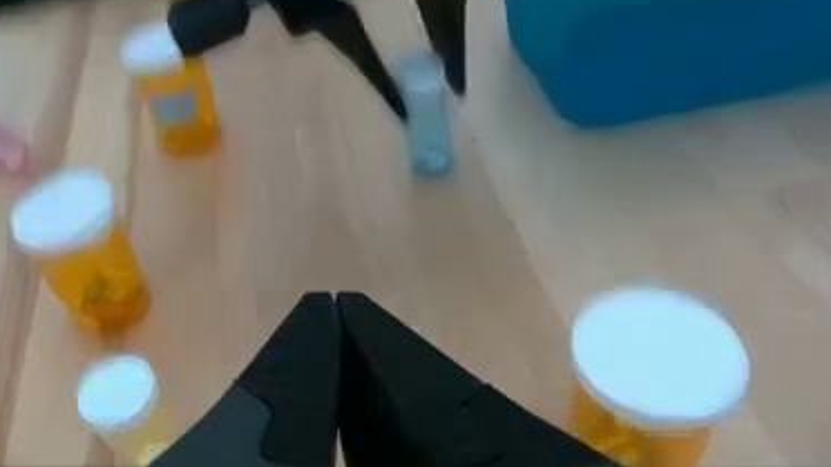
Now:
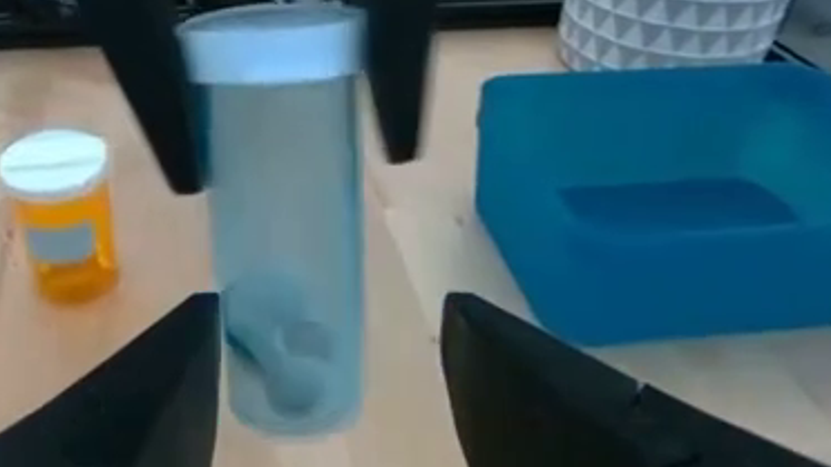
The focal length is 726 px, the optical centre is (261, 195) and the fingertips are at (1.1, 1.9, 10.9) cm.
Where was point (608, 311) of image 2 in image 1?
[615, 97]
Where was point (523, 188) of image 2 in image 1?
[551, 19]
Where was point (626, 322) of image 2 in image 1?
[633, 105]
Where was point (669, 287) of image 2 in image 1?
[662, 67]
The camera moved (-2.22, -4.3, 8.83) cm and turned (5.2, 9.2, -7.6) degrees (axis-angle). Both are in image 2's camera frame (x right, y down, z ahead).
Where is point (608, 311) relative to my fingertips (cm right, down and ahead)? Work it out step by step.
In image 1: (615, 97)
Lens distortion: small
Without the rotation = (615, 97) rotated by (-5.2, -9.2, 7.6) degrees = (484, 204)
Disparity in x = 484 - 608 = -124 px
Pixels from centre = 484 - 261 = 223 px
Depth = (focal length * move right - pixels from centre * move ahead) / disparity = (726 * (-2.22) - 223 * 8.83) / (-124) = (-1611.72 - 1969.09) / (-124) = -3580.81 / (-124) = 28.9 cm
Right of the camera = (x - centre x) * depth / focal length = (608 - 261) * 28.9 / 726 = 13.8 cm
Down from the camera = (y - centre y) * depth / focal length = (311 - 195) * 28.9 / 726 = 4.6 cm
From the fingertips = (right, down, depth) - fingertips = (13.8, 4.6, 28.9) - (1.1, 1.9, 10.9) = (12.7, 2.7, 18.0) cm
Is that point where the fingertips would close? no
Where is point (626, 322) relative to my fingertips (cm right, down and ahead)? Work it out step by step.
In image 1: (633, 105)
Lens distortion: small
Without the rotation = (633, 105) rotated by (-5.2, -9.2, 7.6) degrees = (499, 214)
Disparity in x = 499 - 626 = -127 px
Pixels from centre = 499 - 261 = 238 px
Depth = (focal length * move right - pixels from centre * move ahead) / disparity = (726 * (-2.22) - 238 * 8.83) / (-127) = (-1611.72 - 2101.54) / (-127) = -3713.26 / (-127) = 29.2 cm
Right of the camera: about 14.8 cm
Down from the camera: about 5.2 cm
From the fingertips = (right, down, depth) - fingertips = (14.8, 5.2, 29.2) - (1.1, 1.9, 10.9) = (13.7, 3.3, 18.3) cm
Is that point where the fingertips would close? no
